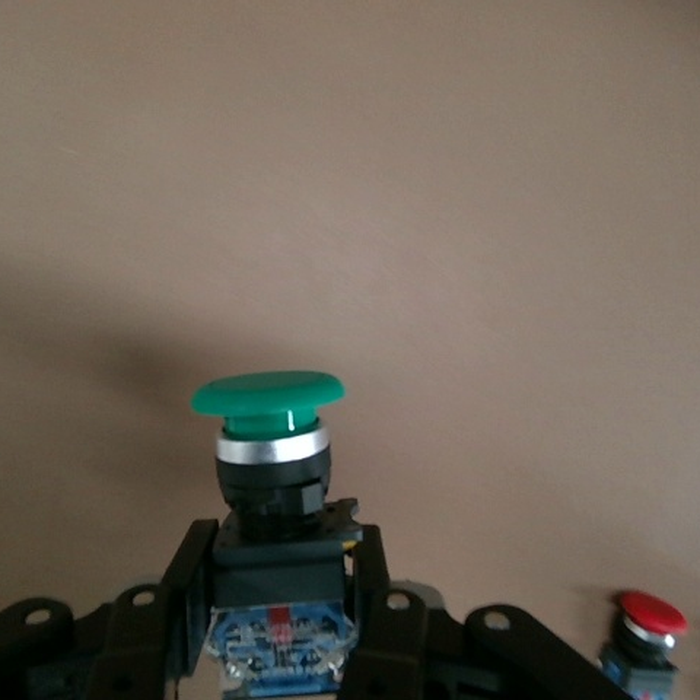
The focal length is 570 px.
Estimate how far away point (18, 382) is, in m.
0.33
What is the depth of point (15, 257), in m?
0.32
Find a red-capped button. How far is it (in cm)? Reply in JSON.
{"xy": [651, 613], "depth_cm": 36.6}
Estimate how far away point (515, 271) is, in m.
0.36
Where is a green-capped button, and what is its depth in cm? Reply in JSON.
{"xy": [269, 404], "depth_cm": 13.7}
